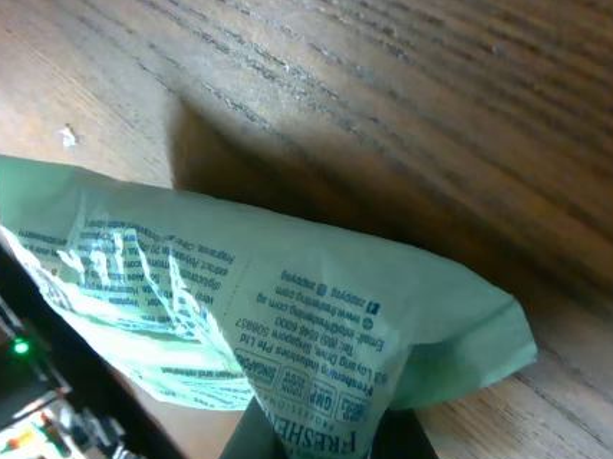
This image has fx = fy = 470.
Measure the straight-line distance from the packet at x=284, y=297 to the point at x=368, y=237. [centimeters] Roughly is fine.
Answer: They're about 2 centimeters apart.
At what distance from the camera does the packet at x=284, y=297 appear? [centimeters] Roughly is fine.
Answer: Close to 7 centimeters.
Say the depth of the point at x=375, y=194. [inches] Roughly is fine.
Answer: It's about 3 inches away.
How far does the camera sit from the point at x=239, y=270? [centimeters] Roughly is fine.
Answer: Roughly 8 centimeters from the viewpoint.
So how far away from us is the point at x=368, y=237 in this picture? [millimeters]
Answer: Somewhere near 81 millimeters.
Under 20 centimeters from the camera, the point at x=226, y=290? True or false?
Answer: True.
